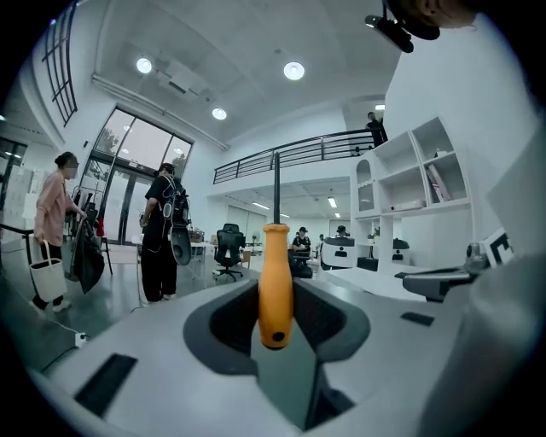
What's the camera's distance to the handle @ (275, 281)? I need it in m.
0.09 metres
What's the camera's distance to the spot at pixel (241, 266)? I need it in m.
3.60 metres
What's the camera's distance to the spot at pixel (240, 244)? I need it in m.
2.47 metres
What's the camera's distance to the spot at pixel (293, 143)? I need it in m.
3.48 metres
